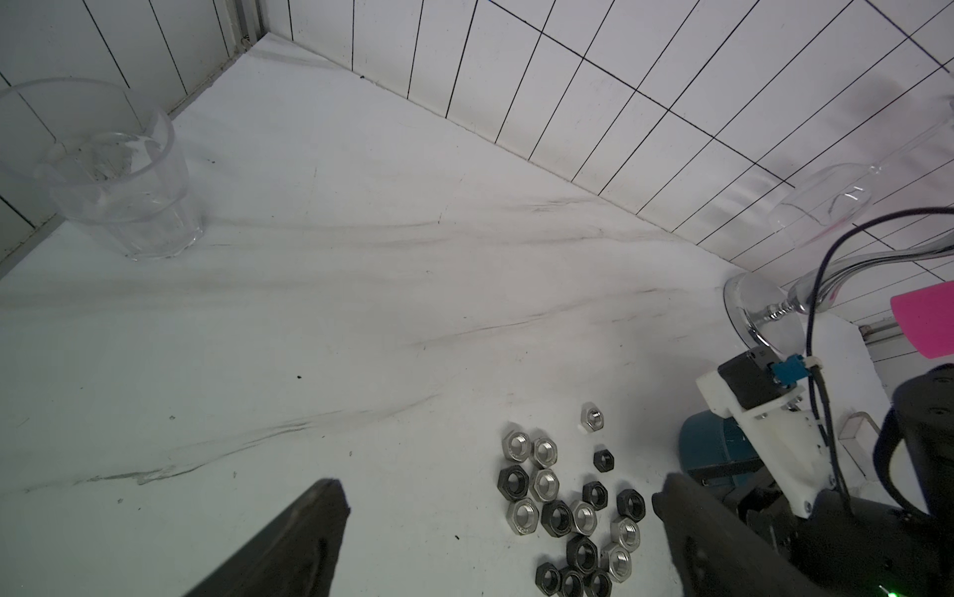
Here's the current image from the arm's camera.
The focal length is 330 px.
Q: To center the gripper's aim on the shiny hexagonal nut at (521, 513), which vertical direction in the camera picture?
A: down
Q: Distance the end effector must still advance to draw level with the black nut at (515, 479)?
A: roughly 5.2 inches
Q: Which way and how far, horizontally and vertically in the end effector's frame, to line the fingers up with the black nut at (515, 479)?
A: right: 0.9 inches, down: 6.9 inches
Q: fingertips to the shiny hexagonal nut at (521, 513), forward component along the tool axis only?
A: roughly 4.5 inches
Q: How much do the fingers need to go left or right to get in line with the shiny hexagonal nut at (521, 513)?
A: right: 1.1 inches
